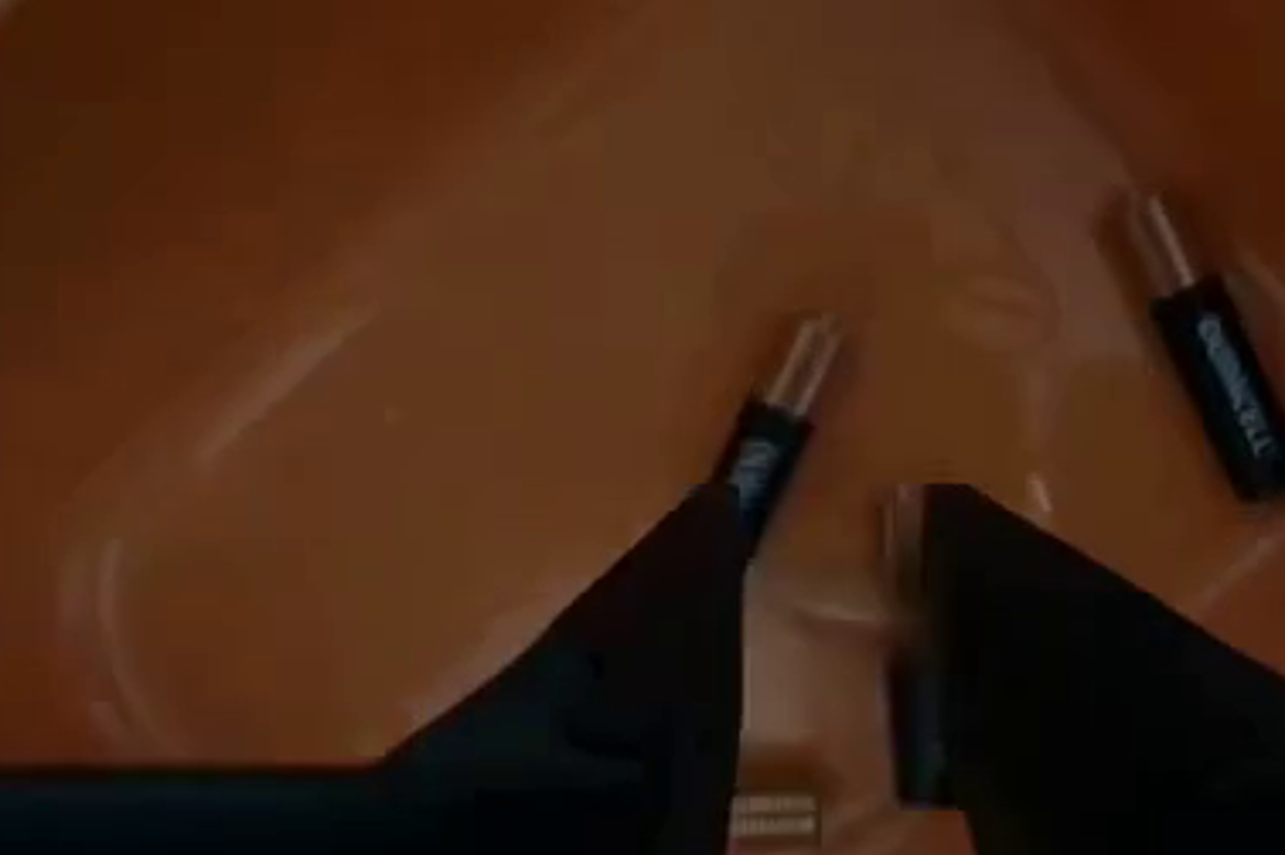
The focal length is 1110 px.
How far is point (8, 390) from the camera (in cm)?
13.2
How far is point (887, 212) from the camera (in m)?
0.153
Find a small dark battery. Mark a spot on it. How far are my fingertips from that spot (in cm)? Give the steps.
Where the fingertips would meet: pixel (822, 537), depth ≈ 11.0 cm
Small dark battery: pixel (1225, 379), depth ≈ 14.6 cm
Ahead = object depth − fingertip depth = 14.6 − 11.0 = 3.6 cm
Right of the fingertips ≈ 5.7 cm
Down from the fingertips ≈ -1.4 cm
Distance = √(ahead² + right² + down²) = √(3.6² + 5.7² + (-1.4)²) = 6.9 cm
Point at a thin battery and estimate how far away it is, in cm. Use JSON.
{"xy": [768, 437], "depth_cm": 15.3}
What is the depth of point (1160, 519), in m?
0.152
